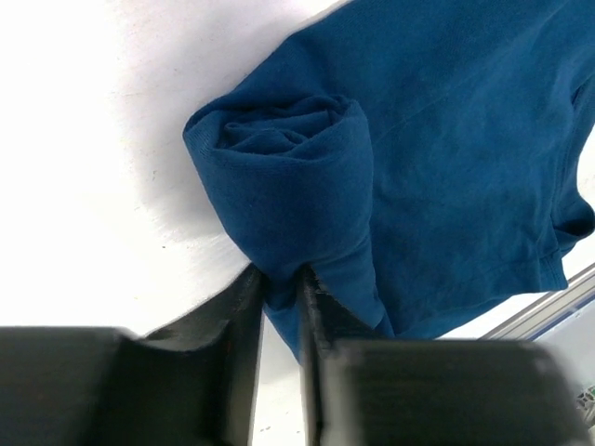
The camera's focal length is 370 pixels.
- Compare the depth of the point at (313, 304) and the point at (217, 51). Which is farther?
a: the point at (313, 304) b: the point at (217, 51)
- b: the point at (217, 51)
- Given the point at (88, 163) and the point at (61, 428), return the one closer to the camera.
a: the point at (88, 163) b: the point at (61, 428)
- b: the point at (61, 428)
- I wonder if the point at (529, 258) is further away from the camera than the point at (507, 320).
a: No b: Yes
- a: No
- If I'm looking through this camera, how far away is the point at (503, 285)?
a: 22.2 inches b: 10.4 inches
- b: 10.4 inches
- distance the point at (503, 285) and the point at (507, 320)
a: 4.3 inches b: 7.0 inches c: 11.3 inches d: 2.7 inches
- a: 4.3 inches
